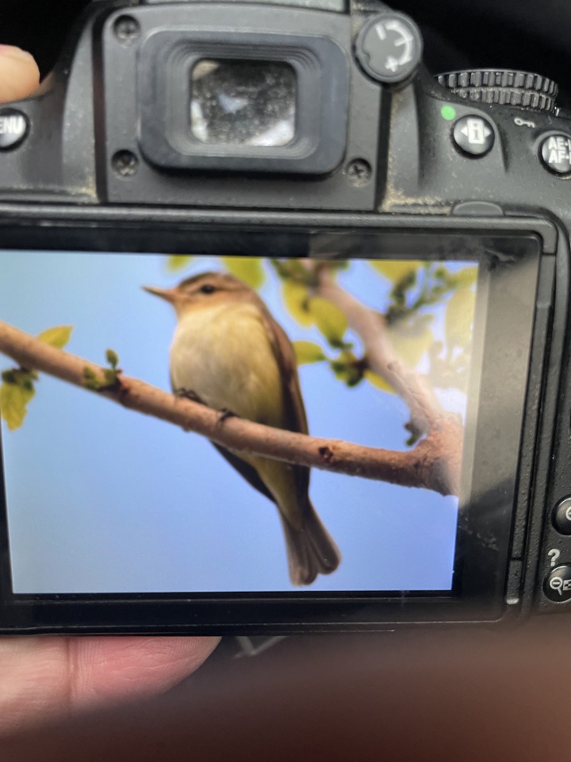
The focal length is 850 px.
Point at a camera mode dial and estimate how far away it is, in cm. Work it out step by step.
Position in the image: (503, 88)
Edge pixels: (436, 77), (555, 94)
Size in pixels = √((555 - 436)² + (94 - 77)²) = 120 px
Actual size ≈ 1.8 cm
Depth = focal length · actual size / size in pixels = 850 · 1.8 / 120 = 12.8 cm
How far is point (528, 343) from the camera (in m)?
0.127
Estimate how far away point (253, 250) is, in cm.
12.3
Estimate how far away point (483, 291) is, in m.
0.126
